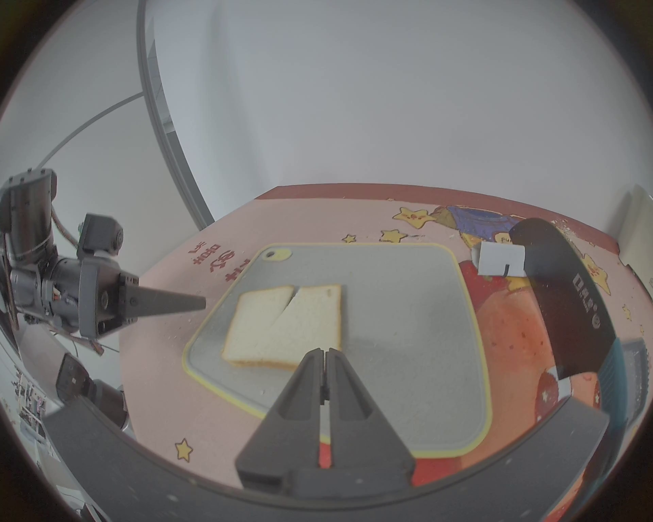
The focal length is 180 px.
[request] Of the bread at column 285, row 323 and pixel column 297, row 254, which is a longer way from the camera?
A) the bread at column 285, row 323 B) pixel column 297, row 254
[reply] B) pixel column 297, row 254
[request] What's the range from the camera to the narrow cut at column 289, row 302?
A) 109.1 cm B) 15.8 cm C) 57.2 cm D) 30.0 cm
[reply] B) 15.8 cm
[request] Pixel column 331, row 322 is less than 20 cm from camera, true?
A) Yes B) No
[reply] A) Yes
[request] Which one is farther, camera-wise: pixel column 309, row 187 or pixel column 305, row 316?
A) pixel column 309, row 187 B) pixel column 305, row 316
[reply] A) pixel column 309, row 187
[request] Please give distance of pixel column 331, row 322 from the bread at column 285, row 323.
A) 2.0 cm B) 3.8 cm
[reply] B) 3.8 cm
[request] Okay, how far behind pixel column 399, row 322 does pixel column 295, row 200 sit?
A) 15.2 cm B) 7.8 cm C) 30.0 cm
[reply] C) 30.0 cm
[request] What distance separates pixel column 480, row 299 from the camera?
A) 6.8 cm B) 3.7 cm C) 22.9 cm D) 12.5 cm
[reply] D) 12.5 cm
